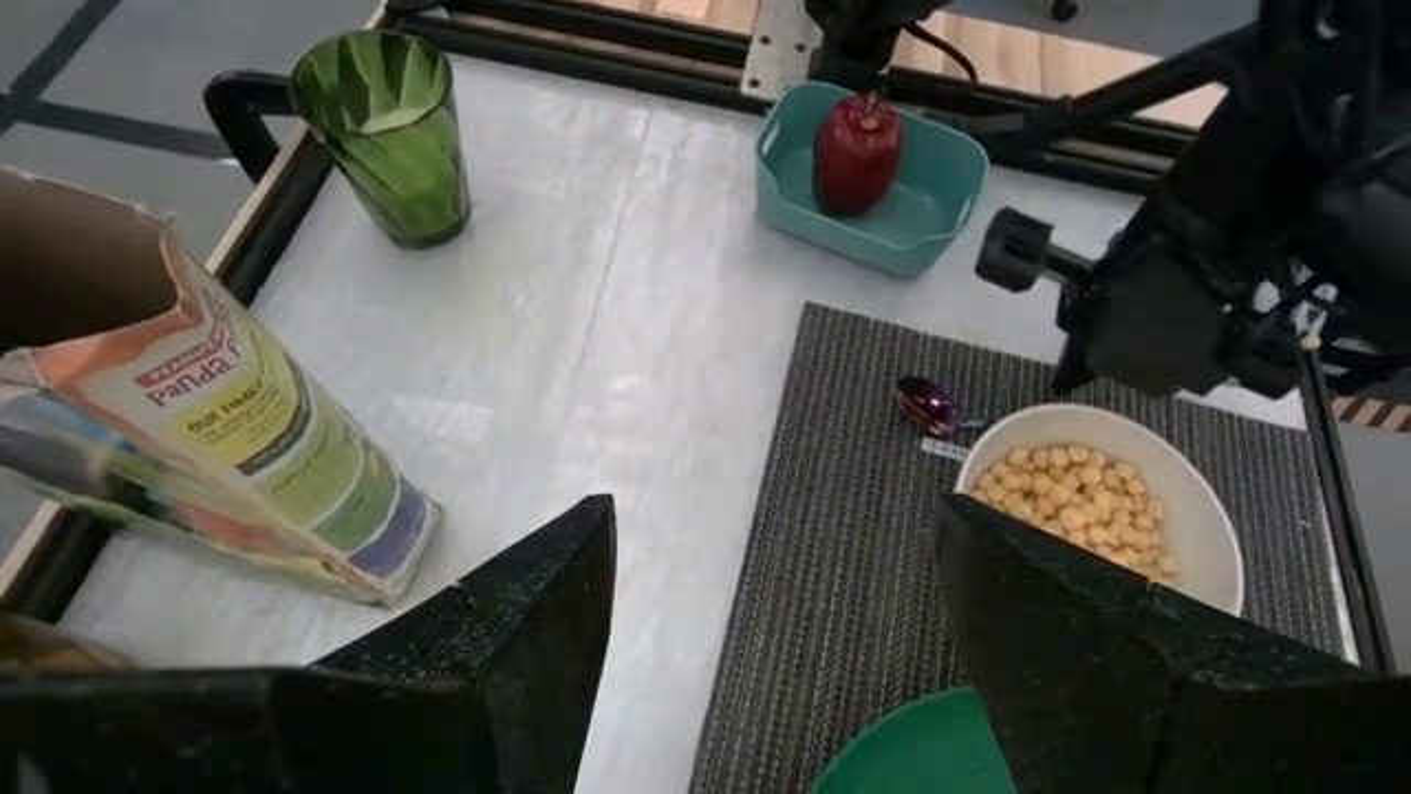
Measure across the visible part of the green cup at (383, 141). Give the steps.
Actual span ≈ 8.2 cm
Edges: (341, 171), (453, 93)
Apparent span = √((453 − 341)² + (171 − 93)²) = 136 px
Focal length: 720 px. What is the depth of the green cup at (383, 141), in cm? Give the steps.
Depth = focal length × actual span ÷ apparent span = 720 × 8.2 ÷ 136 = 43.4 cm
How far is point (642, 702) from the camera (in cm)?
37.7
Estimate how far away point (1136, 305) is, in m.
0.38
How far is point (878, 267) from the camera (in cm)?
51.1
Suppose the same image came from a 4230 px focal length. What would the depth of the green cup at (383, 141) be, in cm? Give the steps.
Depth = focal length × actual span ÷ apparent span = 4230 × 8.2 ÷ 136 = 255.0 cm
